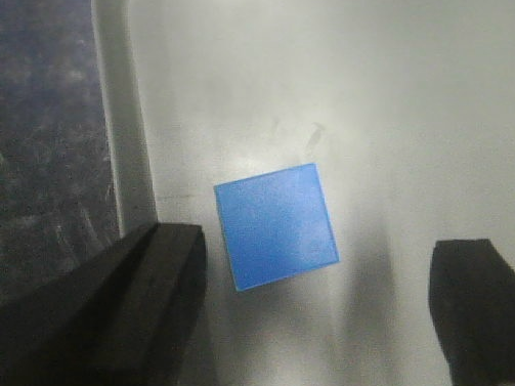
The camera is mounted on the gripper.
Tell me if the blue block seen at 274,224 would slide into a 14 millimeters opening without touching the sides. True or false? False
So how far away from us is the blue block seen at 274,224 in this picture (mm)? 166 millimeters
